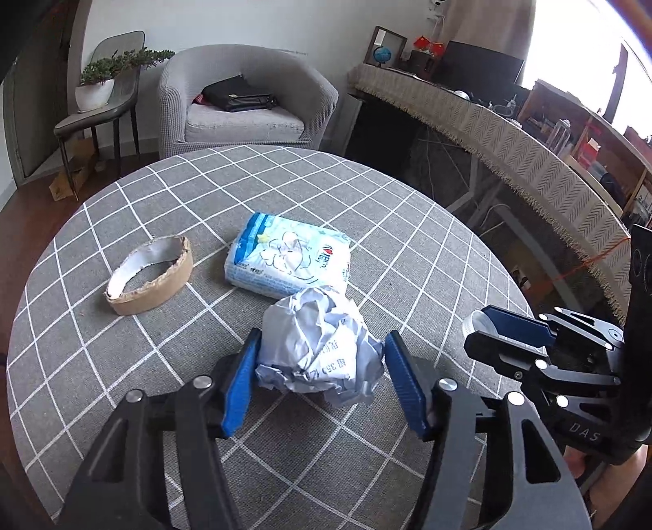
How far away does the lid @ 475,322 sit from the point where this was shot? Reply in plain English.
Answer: The lid @ 475,322 appears at a camera distance of 0.133 meters.
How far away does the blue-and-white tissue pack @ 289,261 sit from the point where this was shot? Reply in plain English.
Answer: The blue-and-white tissue pack @ 289,261 appears at a camera distance of 0.146 meters.
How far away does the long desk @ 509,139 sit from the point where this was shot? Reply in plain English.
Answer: The long desk @ 509,139 appears at a camera distance of 0.537 meters.
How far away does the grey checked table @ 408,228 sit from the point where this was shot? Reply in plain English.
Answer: The grey checked table @ 408,228 appears at a camera distance of 0.241 meters.
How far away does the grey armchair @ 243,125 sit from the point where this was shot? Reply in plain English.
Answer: The grey armchair @ 243,125 appears at a camera distance of 0.778 meters.
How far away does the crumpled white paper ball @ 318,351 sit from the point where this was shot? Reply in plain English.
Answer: The crumpled white paper ball @ 318,351 appears at a camera distance of 0.096 meters.
